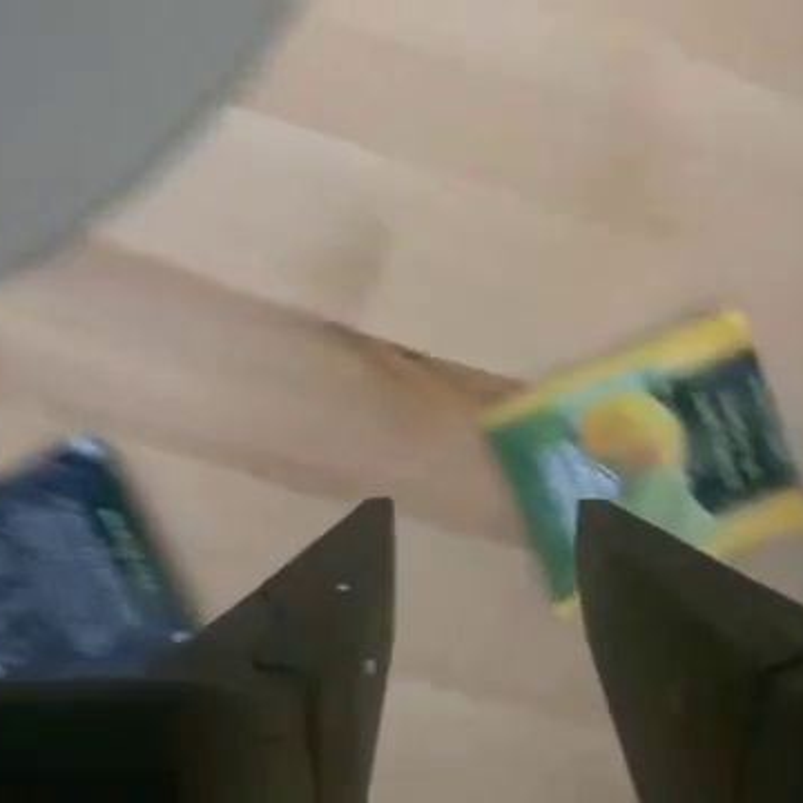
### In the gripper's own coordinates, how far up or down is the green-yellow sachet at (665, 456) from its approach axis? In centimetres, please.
3 cm down

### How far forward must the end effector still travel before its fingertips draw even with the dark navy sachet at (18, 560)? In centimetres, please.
about 7 cm

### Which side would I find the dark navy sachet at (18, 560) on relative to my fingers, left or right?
left

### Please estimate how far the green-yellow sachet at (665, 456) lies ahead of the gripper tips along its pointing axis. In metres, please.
about 0.09 m

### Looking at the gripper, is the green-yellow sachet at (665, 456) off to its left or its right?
right

